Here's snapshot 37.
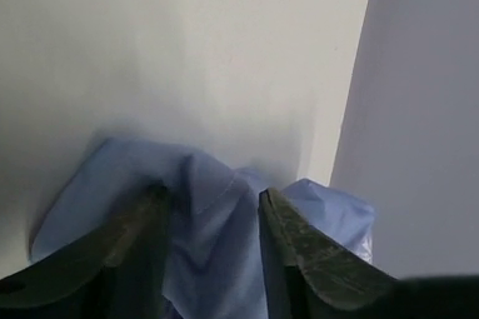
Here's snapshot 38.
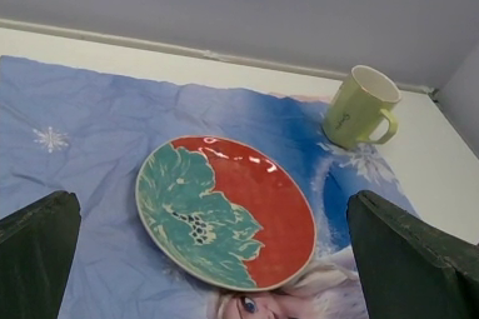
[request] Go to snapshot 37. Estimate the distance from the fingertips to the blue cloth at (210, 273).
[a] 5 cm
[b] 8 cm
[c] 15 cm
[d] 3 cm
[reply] d
